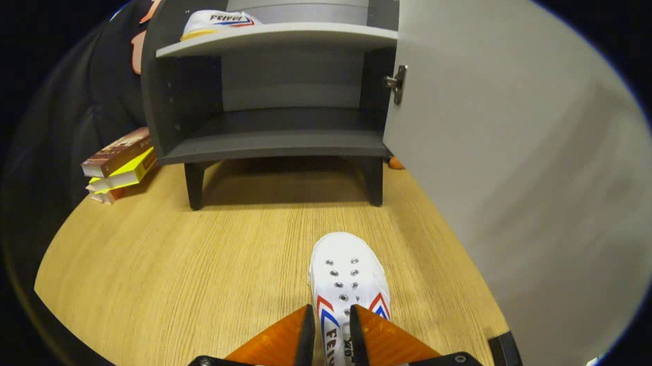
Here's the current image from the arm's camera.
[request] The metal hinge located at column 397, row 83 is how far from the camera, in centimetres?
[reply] 25.1 centimetres
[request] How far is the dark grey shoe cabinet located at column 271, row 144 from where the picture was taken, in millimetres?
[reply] 298 millimetres
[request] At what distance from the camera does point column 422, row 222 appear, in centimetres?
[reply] 34.2 centimetres
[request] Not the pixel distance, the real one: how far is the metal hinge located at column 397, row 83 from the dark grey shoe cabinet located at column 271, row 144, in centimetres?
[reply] 18.5 centimetres
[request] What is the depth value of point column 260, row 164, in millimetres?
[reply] 491 millimetres
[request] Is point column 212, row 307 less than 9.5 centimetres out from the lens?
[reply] no
